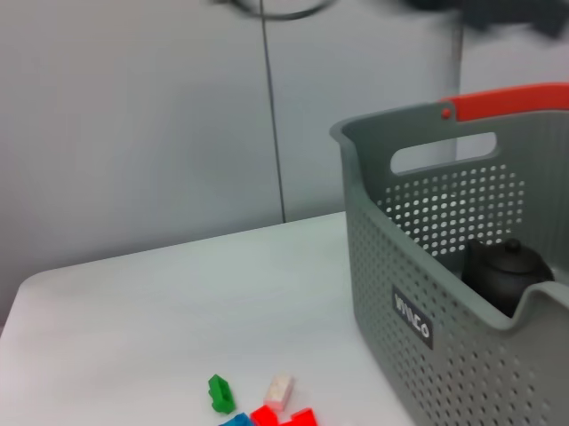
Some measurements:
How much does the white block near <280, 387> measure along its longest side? The real-world length of the white block near <280, 387> comes to approximately 3.2 centimeters.
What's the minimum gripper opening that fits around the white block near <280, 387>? The physical width of the white block near <280, 387> comes out to 1.8 centimeters.
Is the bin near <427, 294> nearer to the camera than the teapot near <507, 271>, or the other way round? In the comparison between the teapot near <507, 271> and the bin near <427, 294>, the closer to the camera is the bin.
